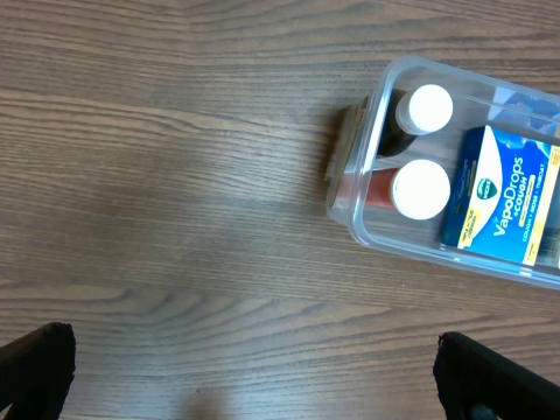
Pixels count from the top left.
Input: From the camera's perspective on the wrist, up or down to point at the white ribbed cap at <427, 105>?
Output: Move the hand up.
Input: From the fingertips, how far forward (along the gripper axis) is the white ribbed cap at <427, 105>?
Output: Around 0.169 metres to go.
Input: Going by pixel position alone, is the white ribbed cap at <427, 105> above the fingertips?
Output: Yes.
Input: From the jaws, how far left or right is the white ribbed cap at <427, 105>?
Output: 0.108 metres right or so.
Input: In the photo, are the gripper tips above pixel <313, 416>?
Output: Yes.
